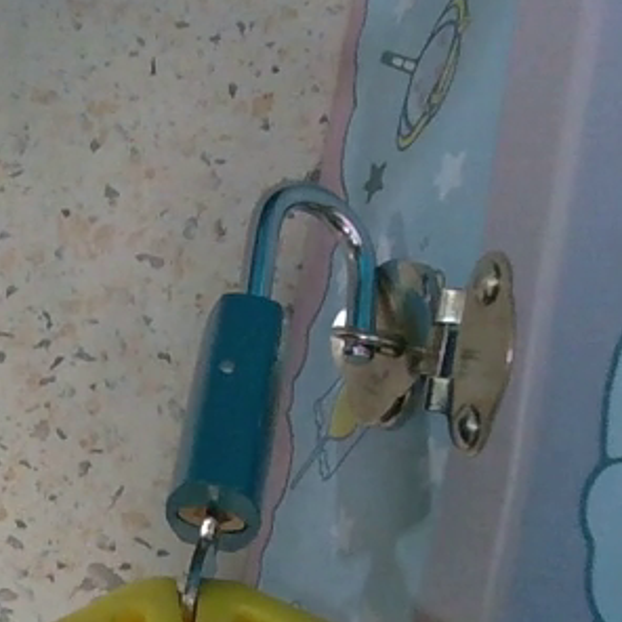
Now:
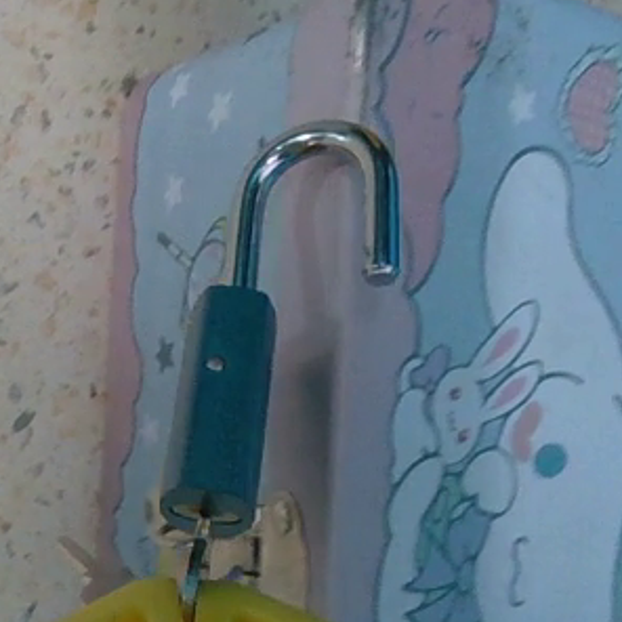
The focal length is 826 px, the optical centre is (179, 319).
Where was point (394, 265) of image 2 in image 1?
moved
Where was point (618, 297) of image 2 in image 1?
out of view
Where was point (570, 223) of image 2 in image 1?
out of view
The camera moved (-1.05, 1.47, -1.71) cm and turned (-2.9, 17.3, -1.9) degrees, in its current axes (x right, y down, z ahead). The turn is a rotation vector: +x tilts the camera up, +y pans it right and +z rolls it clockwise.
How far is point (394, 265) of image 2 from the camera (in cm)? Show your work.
Match in image 1: it moved, so can't triangulate
Depth ≈ 10.2 cm
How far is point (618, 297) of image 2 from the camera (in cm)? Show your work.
Match in image 1: out of view, so can't triangulate
Depth ≈ 13.5 cm
